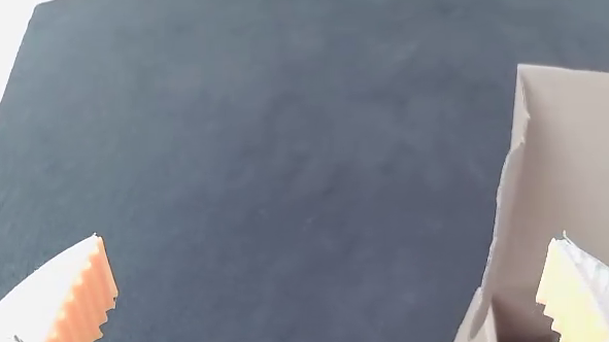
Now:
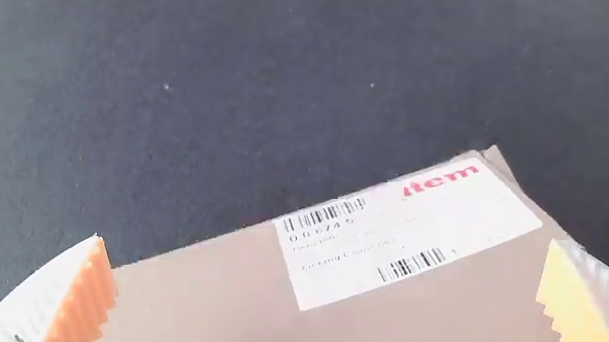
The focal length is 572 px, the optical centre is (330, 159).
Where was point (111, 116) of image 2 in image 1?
[461, 203]
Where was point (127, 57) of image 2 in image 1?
[470, 165]
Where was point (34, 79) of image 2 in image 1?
[390, 151]
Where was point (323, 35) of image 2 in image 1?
hidden
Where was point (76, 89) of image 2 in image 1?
[430, 173]
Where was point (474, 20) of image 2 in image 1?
out of view
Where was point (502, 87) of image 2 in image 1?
out of view
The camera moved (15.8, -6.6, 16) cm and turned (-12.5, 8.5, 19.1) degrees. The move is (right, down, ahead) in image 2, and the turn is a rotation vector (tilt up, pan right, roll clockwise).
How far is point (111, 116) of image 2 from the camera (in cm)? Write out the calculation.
Match in image 1: (461, 203)
Lens distortion: too large to triangulate
Depth by eye: about 31.0 cm
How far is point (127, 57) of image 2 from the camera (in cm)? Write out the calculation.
Match in image 1: (470, 165)
Lens distortion: too large to triangulate
Depth by eye: about 33.5 cm
